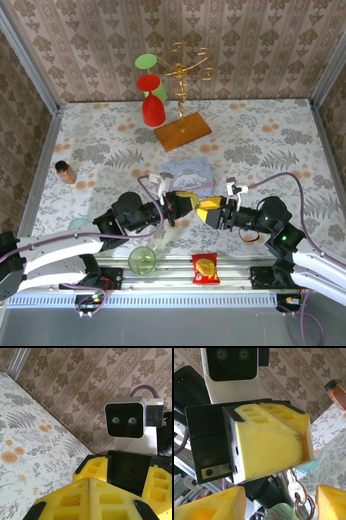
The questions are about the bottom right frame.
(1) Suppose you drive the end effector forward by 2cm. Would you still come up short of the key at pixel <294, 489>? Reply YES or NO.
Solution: NO
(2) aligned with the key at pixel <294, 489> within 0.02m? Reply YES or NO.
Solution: YES
